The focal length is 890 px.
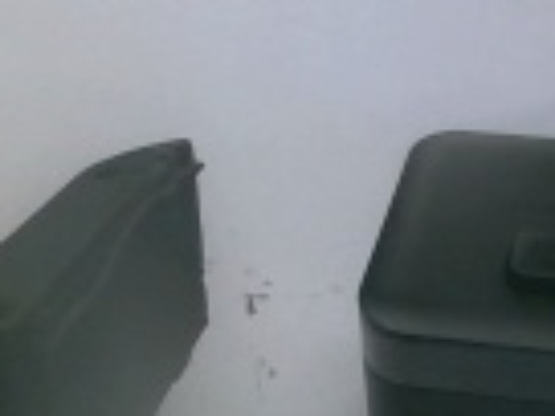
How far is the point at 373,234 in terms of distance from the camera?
245mm

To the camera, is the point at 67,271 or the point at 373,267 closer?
the point at 67,271

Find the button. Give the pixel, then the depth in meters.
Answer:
[544, 258], 0.140 meters

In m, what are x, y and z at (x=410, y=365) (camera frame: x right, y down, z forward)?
(0.021, 0.025, 0.141)

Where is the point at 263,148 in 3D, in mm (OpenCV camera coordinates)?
(-4, -19, 287)

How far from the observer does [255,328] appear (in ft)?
0.73

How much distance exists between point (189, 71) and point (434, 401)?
0.707 ft

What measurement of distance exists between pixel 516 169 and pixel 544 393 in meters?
0.05

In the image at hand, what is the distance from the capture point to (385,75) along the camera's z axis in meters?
0.32

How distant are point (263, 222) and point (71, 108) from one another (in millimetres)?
101

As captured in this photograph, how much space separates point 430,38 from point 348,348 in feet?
0.53

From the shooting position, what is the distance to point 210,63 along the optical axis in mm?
337

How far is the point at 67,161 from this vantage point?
0.967ft

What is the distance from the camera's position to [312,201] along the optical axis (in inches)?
10.29

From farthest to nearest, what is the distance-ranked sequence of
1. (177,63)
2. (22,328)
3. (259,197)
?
(177,63) → (259,197) → (22,328)

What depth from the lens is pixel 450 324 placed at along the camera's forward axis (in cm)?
13.7

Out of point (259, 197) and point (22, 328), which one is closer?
point (22, 328)

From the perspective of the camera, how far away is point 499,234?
5.92 inches
